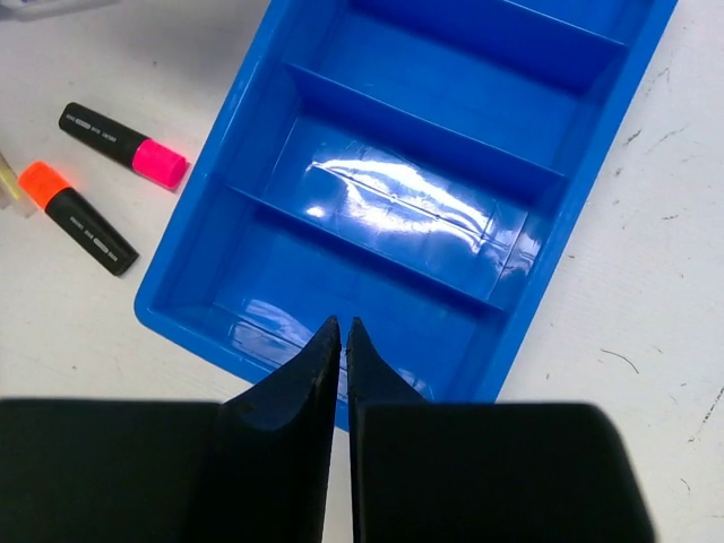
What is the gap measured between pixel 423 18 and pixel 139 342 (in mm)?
309

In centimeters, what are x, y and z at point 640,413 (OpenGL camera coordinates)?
(18.7, -9.1, -29.4)

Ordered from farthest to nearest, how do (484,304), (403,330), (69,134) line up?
(69,134) → (403,330) → (484,304)

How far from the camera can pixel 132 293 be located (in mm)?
333

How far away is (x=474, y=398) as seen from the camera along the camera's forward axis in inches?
8.94

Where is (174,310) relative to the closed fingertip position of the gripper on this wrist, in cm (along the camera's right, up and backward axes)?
(-10.7, -0.3, -11.8)

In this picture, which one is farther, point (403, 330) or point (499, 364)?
point (403, 330)

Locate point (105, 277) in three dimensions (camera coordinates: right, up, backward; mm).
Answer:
(-196, 0, -336)

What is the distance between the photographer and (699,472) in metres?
0.289

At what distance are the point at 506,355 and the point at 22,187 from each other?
1.200 feet

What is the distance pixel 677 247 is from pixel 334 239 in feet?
0.764

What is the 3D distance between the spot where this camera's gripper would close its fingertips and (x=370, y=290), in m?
0.164

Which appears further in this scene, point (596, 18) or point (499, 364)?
point (596, 18)

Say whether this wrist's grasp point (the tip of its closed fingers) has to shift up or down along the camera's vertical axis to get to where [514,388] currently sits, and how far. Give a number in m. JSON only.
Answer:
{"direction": "down", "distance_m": 0.059}

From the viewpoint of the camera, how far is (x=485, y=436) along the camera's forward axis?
0.032m

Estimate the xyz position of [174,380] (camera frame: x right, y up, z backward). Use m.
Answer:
(-0.139, -0.076, -0.327)

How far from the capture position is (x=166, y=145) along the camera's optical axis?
1.101ft

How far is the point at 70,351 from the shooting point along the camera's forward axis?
0.336 m

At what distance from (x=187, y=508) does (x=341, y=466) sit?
0.022 m

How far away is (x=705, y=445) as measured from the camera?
289 millimetres

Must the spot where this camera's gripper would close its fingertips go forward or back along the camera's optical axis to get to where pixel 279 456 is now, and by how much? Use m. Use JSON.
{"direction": "back", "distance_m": 0.103}

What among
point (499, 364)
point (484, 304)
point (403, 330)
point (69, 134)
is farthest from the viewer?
point (69, 134)

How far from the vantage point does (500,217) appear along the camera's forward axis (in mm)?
304

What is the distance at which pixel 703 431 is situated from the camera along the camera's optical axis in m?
0.290

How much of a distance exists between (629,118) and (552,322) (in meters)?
0.151

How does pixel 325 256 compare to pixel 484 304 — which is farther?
pixel 325 256
